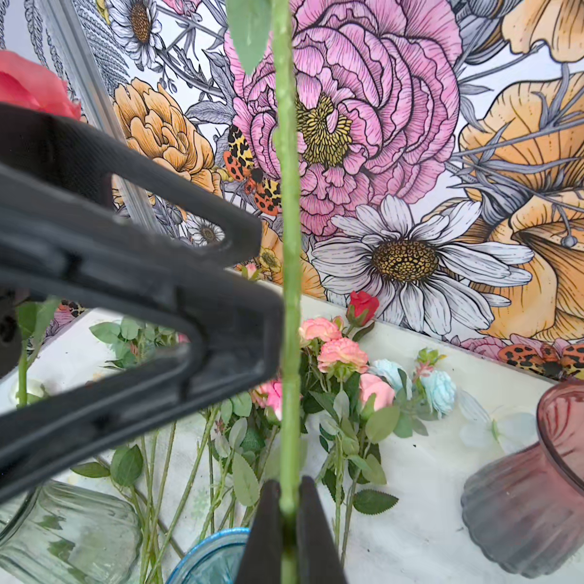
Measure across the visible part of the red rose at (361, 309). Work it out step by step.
Physical size: about 5.9 cm
Edges: (358, 326), (366, 292)
Size in pixels = sqrt((366 - 358)^2 + (326 - 292)^2) = 35 px
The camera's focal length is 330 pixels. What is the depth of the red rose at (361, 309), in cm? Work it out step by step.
Distance = focal length * physical size / size in pixels = 330 * 5.9 / 35 = 55.6 cm
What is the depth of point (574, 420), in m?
0.262
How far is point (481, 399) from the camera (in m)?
0.505
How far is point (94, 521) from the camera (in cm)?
35.6
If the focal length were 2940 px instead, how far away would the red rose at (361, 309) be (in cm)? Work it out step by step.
Distance = focal length * physical size / size in pixels = 2940 * 5.9 / 35 = 495.6 cm
